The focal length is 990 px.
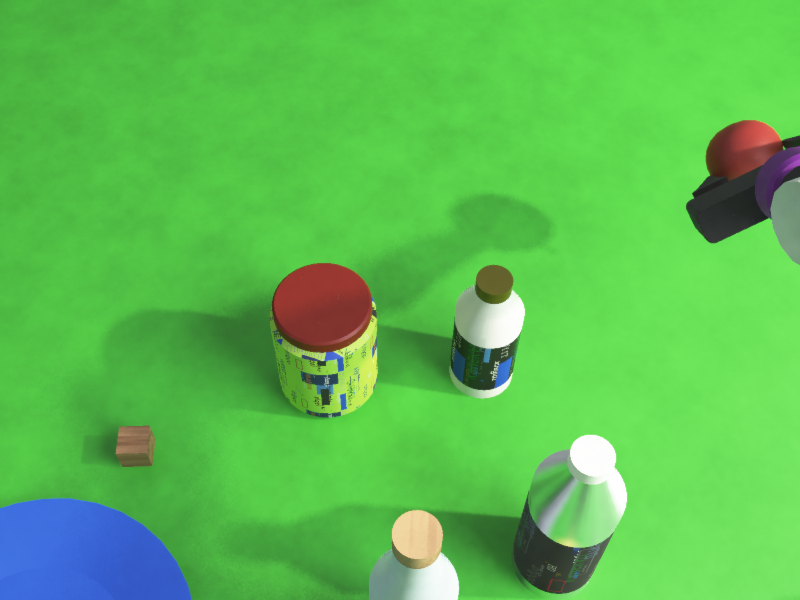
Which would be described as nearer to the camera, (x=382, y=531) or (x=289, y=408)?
(x=382, y=531)

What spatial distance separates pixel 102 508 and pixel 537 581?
35.8cm

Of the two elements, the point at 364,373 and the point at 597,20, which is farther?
the point at 597,20

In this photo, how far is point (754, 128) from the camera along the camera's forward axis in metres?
0.813

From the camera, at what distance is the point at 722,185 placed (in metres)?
0.737

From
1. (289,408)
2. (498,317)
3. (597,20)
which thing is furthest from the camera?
(597,20)

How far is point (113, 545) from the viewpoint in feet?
2.631

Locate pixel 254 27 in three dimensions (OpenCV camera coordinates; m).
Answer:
(-0.173, -0.324, 1.177)

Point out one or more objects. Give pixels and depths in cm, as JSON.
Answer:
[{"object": "bottle", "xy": [568, 518], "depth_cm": 67.6}]

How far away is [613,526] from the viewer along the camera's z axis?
0.685m

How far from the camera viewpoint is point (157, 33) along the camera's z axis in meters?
1.169

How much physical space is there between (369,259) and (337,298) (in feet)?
0.596

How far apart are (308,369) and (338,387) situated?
0.125 ft

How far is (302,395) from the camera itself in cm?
85.3

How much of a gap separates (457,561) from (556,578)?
0.302 feet

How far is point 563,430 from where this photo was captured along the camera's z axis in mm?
878

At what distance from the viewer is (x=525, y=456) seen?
864mm

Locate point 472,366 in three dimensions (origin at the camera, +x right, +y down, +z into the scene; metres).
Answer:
(0.063, 0.057, 0.855)
